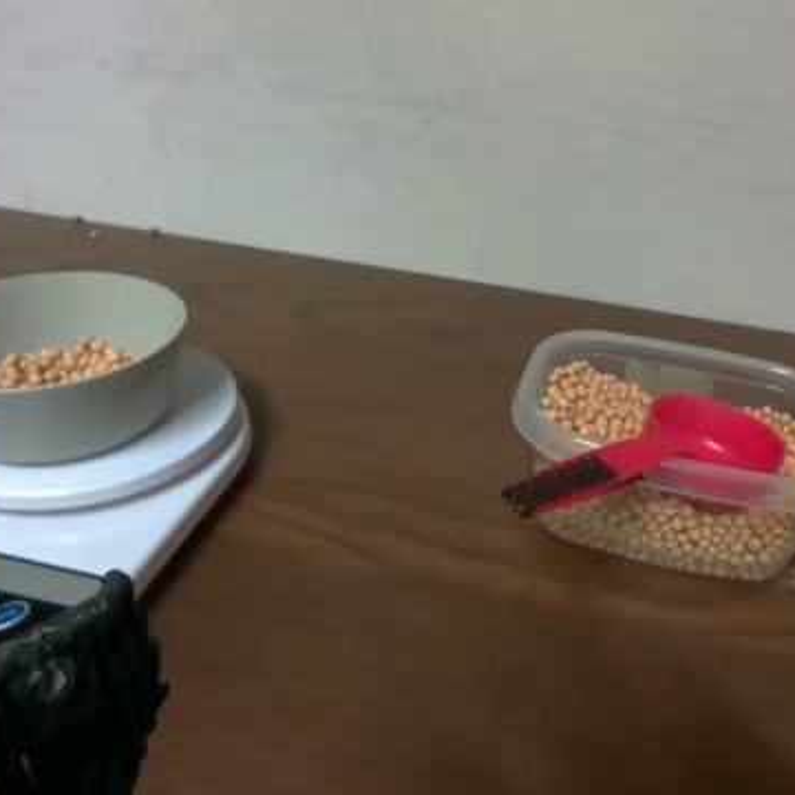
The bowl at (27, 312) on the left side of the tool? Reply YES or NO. YES
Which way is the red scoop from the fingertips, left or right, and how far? right by 9.6 centimetres
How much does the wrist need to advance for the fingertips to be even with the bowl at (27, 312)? 27.1 centimetres
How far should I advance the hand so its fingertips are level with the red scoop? 23.0 centimetres
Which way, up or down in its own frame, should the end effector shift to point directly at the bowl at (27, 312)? down
